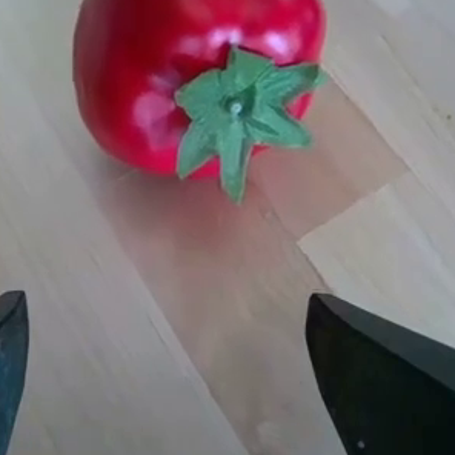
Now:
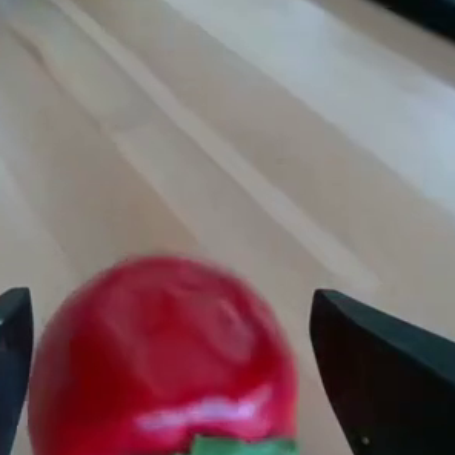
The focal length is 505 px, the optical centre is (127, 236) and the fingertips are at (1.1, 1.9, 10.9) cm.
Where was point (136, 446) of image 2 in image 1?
[180, 65]
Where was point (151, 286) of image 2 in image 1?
out of view
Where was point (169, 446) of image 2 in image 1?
[208, 61]
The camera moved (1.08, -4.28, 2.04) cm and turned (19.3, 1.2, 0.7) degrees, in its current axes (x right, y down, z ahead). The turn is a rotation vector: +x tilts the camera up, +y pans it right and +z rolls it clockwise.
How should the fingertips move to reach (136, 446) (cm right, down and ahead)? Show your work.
In image 1: (180, 65)
Lens distortion: small
With the camera's turn undone = (180, 65) rotated by (-19.3, -1.2, -0.7) degrees = (166, 241)
Disparity in y = 241 - 446 = -205 px
Pixels from centre = 241 - 236 = 5 px
Depth = (focal length * move down - pixels from centre * move ahead) / disparity = (505 * (-4.28) - 5 * 2.04) / (-205) = (-2161.4 - 10.2) / (-205) = -2171.6 / (-205) = 10.6 cm
Right of the camera = (x - centre x) * depth / focal length = (136 - 127) * 10.6 / 505 = 0.2 cm
Down from the camera = (y - centre y) * depth / focal length = (446 - 236) * 10.6 / 505 = 4.4 cm
From the fingertips = (right, down, depth) - fingertips = (0.2, 4.4, 10.6) - (1.1, 1.9, 10.9) = (-0.9, 2.5, -0.3) cm
Between the fingers? no
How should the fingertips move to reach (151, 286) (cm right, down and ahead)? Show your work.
In image 1: out of view, so can't triangulate
Depth ≈ 11.9 cm
Right of the camera = (x - centre x) * depth / focal length = (151 - 127) * 11.9 / 505 = 0.6 cm
Down from the camera = (y - centre y) * depth / focal length = (286 - 236) * 11.9 / 505 = 1.2 cm
From the fingertips = (right, down, depth) - fingertips = (0.6, 1.2, 11.9) - (1.1, 1.9, 10.9) = (-0.5, -0.7, 1.0) cm
Between the fingers? maybe
